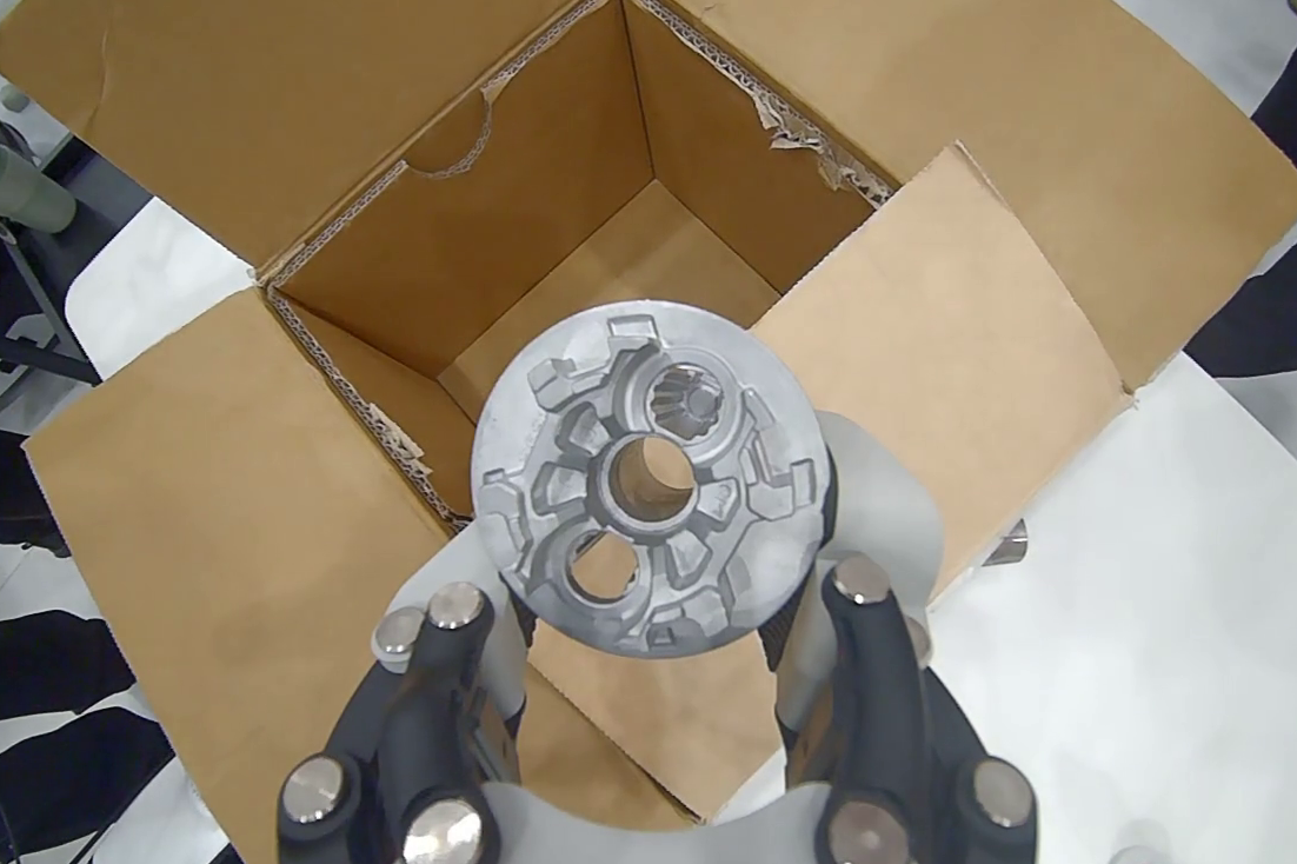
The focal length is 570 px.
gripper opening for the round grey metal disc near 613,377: 5.7 centimeters.
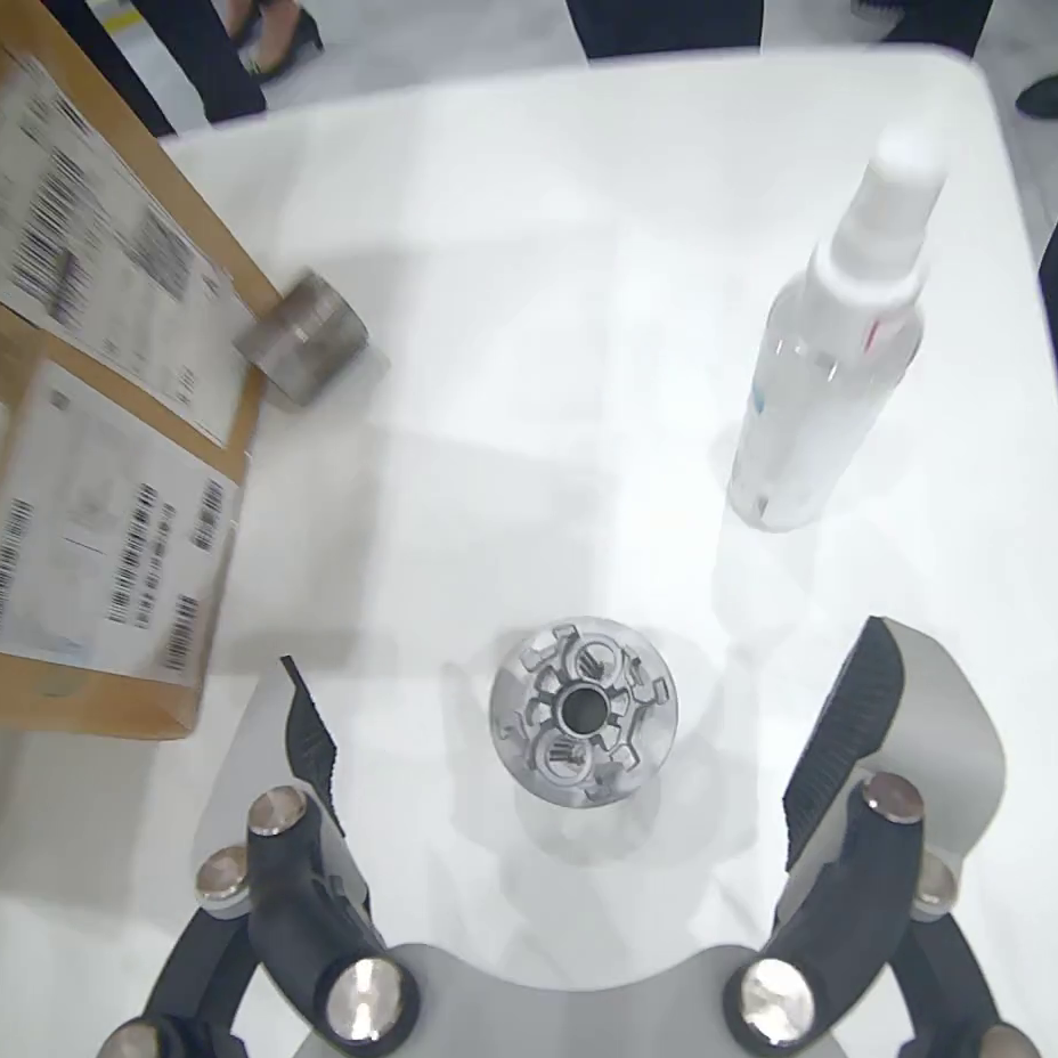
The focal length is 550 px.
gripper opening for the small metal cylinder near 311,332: 4.9 centimeters.
